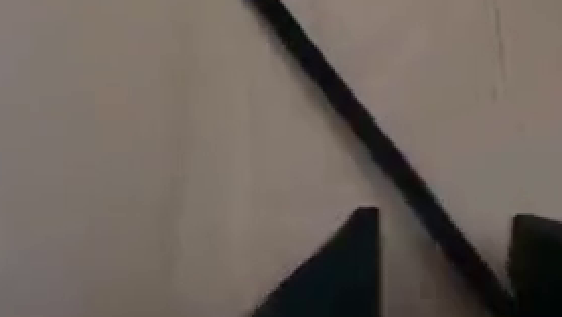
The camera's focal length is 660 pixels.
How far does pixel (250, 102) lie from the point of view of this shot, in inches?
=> Depth: 4.3 in.
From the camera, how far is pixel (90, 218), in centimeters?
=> It's roughly 10.4 cm from the lens.
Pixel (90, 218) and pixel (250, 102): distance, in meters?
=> approx 0.030 m
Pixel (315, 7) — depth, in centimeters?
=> 11.6 cm.
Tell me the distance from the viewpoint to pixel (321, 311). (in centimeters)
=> It's 7.0 cm away.
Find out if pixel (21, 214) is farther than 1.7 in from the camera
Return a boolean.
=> True
